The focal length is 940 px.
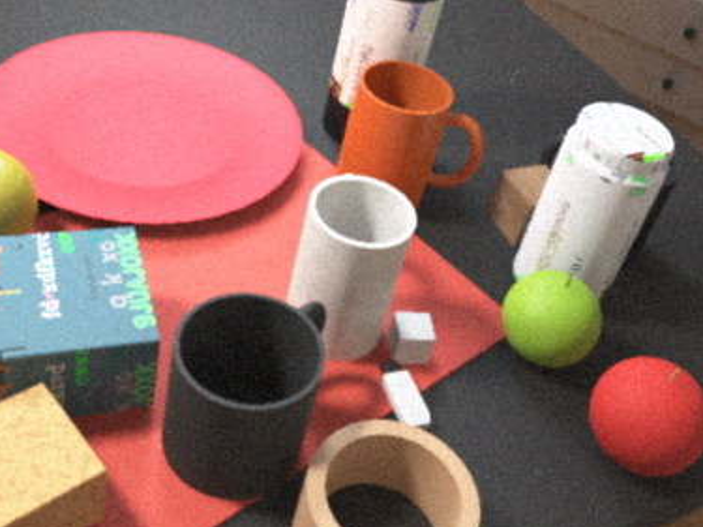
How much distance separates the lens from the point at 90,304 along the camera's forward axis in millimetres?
554

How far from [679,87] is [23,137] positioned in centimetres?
177.4

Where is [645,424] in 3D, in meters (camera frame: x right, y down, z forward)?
(0.179, 0.097, 0.587)

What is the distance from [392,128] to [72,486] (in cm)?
34.8

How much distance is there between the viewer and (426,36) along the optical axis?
2.502ft

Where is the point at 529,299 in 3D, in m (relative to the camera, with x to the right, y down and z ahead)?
(0.121, 0.024, 0.646)

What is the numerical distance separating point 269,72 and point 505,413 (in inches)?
16.44

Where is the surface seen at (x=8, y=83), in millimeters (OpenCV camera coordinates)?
(-284, -149, 768)

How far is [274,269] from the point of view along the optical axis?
695 millimetres

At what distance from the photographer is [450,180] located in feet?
2.51

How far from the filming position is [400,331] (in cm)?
64.0

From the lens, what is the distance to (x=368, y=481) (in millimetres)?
581

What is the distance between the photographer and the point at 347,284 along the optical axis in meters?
0.59

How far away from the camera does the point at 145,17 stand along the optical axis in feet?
3.02

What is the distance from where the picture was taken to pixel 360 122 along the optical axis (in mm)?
717
